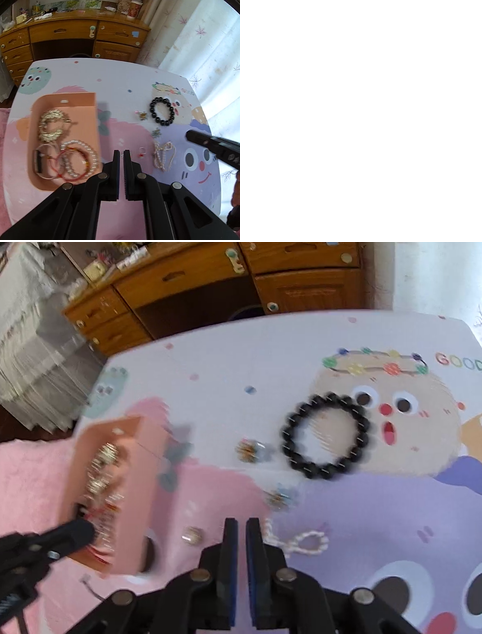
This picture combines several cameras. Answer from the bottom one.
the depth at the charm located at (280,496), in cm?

21.9 cm

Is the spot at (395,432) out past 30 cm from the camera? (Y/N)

N

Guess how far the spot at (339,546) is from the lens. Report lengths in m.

0.184 m

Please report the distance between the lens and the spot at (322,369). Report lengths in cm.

27.4 cm

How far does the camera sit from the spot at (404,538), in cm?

16.7 cm

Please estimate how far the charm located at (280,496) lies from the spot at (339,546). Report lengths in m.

0.070 m

